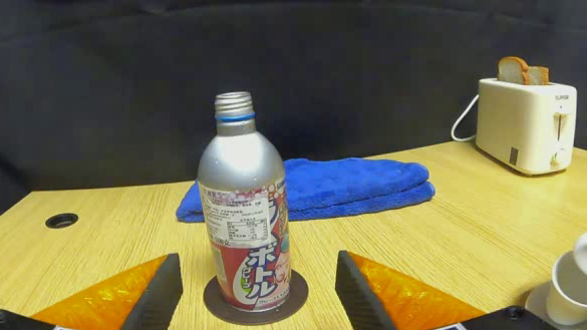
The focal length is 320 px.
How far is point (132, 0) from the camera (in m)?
0.432
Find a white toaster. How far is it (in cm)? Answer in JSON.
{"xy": [526, 126], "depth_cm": 36.7}
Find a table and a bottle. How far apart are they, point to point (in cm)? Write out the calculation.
Table: at (88, 232), depth ≈ 38.3 cm
Bottle: at (244, 211), depth ≈ 19.8 cm
Difference across the image ≈ 24.4 cm
Depth difference = 38.3 - 19.8 = 18.5 cm
Straight-line distance = √(difference across the image² + depth difference²) = √(24.4² + 18.5²) = 30.6 cm
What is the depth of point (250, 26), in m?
0.476
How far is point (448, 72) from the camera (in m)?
0.521
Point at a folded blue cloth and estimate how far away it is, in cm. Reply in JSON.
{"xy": [355, 185], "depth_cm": 40.1}
